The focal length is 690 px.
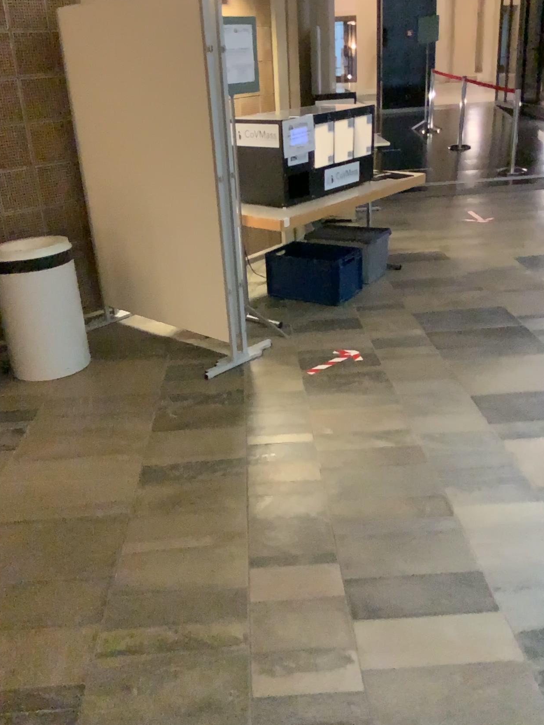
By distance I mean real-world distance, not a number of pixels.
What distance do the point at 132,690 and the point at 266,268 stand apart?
3.44 m

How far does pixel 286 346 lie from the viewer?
4135 millimetres

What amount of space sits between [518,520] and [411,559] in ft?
1.49

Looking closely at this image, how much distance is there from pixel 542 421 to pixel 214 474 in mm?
1476

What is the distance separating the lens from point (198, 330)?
160 inches

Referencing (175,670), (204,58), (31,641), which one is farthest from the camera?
(204,58)

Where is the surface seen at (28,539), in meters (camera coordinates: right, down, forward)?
(-0.90, 0.65, 2.55)

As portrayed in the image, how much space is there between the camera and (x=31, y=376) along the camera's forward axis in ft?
12.5

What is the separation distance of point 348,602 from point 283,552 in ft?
1.05

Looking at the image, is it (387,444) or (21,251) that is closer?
(387,444)

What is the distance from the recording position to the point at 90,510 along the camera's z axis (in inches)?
107

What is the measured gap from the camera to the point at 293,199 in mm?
4391

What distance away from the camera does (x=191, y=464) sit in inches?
118

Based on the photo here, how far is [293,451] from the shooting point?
3.03m

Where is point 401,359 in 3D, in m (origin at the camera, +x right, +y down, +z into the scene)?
(0.71, -0.02, 3.84)

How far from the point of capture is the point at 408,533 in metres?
2.47

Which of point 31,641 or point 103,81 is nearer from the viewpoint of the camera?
point 31,641

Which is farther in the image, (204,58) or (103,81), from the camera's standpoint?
(103,81)

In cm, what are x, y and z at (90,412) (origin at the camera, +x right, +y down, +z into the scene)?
(-92, 25, 348)

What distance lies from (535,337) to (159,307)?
2220mm

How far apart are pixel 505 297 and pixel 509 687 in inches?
127

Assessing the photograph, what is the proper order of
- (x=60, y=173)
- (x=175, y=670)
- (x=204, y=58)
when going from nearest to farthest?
1. (x=175, y=670)
2. (x=204, y=58)
3. (x=60, y=173)

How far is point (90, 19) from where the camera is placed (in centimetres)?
376
